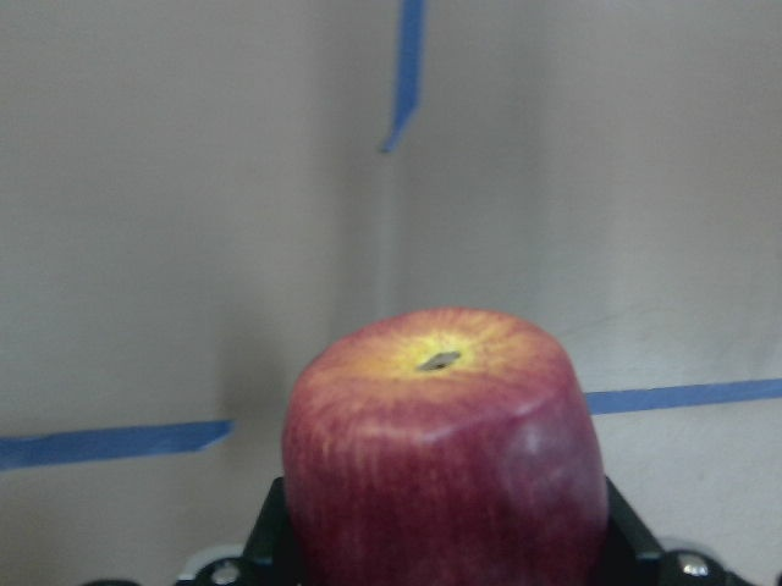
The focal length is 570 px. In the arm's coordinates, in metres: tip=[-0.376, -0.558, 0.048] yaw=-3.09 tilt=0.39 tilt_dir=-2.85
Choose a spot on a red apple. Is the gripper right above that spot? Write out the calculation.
Red apple: at (444, 466)
Where the gripper would land: (438, 498)
Offset right in the image ≈ -0.018 m
Offset up in the image ≈ 0.023 m
Image right, in the arm's axes = (cos(yaw), sin(yaw)) = (cos(-3.09), sin(-3.09)) = (-0.999, -0.052)
Image up, in the arm's axes = (-sin(yaw), cos(yaw)) = (0.052, -0.999)
Move = offset right * image right + offset up * image up = -0.018 * (-0.999, -0.052) + 0.023 * (0.052, -0.999) = (0.019, -0.022) m
New position = tip + move = (-0.376, -0.558) + (0.019, -0.022) = (-0.357, -0.580) m
Length of the move = sqrt(0.019^2 + (-0.022)^2) = 0.029 m
Lined up (within 0.02 m)? 0.029 >= 0.02, so no
